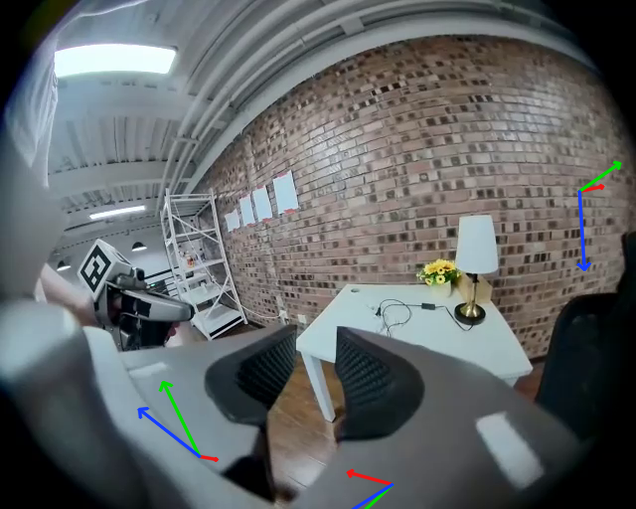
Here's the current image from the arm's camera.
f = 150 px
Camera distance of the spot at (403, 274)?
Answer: 0.816 meters
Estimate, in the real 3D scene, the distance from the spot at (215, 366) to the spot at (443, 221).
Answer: 0.947 meters
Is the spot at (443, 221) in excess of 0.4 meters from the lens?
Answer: Yes
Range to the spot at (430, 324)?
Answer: 0.457 meters
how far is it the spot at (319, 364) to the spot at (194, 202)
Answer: 2.242 meters
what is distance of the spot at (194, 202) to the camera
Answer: 1.602 meters
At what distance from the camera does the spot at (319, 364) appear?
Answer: 0.571 meters
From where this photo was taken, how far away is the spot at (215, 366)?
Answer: 0.041 meters
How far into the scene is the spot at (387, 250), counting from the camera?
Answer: 0.835 meters
